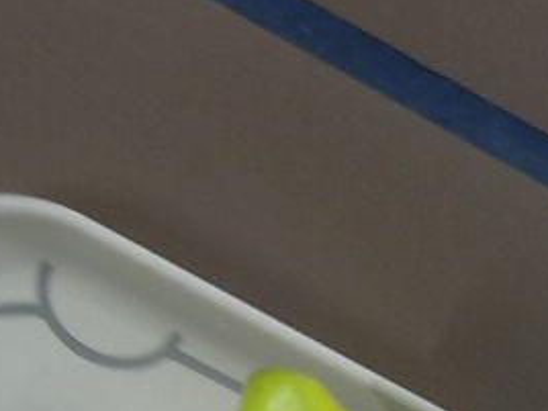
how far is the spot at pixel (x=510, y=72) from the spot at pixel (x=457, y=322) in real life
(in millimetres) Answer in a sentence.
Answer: The Euclidean distance from the spot at pixel (x=457, y=322) to the spot at pixel (x=510, y=72) measures 54 mm.
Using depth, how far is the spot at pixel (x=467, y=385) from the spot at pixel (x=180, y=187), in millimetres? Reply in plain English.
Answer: Straight-line distance, the spot at pixel (x=467, y=385) to the spot at pixel (x=180, y=187): 72 mm.
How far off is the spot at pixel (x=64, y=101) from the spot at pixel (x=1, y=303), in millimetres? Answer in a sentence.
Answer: The direct distance between the spot at pixel (x=1, y=303) and the spot at pixel (x=64, y=101) works out to 44 mm.
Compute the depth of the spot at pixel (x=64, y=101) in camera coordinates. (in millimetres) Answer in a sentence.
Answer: The picture puts the spot at pixel (x=64, y=101) at a depth of 198 mm.
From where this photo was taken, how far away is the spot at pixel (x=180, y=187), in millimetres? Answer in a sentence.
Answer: The distance between the lens and the spot at pixel (x=180, y=187) is 197 mm.
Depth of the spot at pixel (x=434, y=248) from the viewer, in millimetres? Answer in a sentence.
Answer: The spot at pixel (x=434, y=248) appears at a camera distance of 199 mm.
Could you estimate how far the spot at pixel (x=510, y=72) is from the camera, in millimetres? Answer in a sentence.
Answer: The distance from the camera to the spot at pixel (x=510, y=72) is 205 mm.
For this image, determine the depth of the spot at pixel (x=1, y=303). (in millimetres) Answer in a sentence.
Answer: The range from the camera to the spot at pixel (x=1, y=303) is 189 mm.
